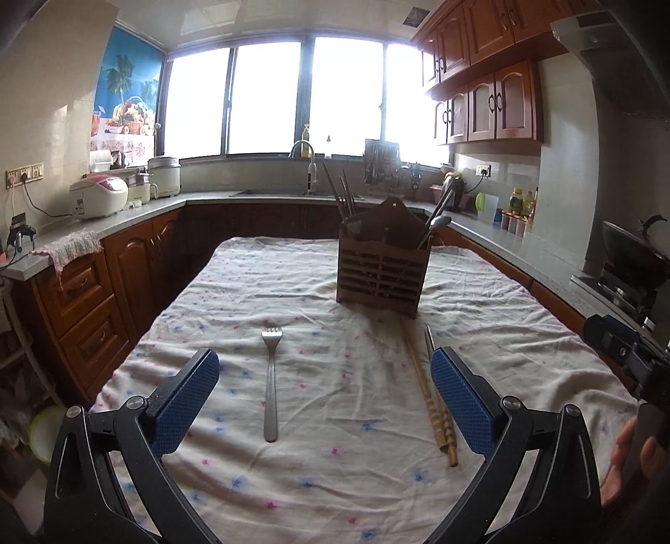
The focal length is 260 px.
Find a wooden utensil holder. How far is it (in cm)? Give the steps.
Pixel: (377, 274)
Edge pixels: (337, 264), (424, 279)
Size in the image = sqrt((424 - 337)**2 + (279 - 264)**2) = 88 px
True size ~ 14.4 cm
Depth = focal length * true size / size in the image = 260 * 14.4 / 88 = 42.5 cm
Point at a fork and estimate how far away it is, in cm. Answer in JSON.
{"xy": [271, 335], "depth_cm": 33.5}
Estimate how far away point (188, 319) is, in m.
0.362
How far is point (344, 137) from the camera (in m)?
1.907
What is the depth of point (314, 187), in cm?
177.0
